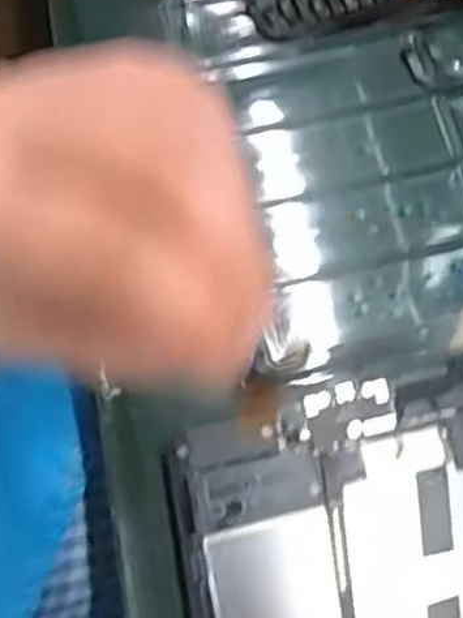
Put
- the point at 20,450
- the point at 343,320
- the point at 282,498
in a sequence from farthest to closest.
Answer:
the point at 20,450 > the point at 343,320 > the point at 282,498

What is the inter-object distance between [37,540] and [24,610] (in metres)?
0.040

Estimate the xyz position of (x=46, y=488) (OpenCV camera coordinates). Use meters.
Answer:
(-0.103, 0.098, 0.487)

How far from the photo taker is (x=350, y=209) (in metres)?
0.401

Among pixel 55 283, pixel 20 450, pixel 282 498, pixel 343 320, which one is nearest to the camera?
pixel 55 283

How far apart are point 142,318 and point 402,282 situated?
0.255 m

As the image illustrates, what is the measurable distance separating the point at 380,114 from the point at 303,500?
19.8 cm

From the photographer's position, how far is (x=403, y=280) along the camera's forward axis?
392mm

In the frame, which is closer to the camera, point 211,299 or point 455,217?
point 211,299

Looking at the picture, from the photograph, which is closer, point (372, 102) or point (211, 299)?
point (211, 299)

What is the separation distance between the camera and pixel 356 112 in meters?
0.413

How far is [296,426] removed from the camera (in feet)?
1.144

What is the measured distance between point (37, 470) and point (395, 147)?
27.4 centimetres

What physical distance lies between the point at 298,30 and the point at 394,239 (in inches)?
5.04

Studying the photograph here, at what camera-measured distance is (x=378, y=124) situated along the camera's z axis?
41.0 cm

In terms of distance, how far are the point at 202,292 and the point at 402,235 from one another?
10.25 inches

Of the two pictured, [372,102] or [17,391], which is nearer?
[372,102]

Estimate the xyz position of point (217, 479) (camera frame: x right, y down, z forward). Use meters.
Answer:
(-0.005, 0.068, 0.343)

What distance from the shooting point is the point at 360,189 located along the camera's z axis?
0.403m

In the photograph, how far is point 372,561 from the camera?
337 mm

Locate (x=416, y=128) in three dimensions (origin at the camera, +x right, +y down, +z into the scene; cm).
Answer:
(9.7, -9.4, 40.8)

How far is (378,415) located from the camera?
349 millimetres

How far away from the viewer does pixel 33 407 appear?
518 millimetres
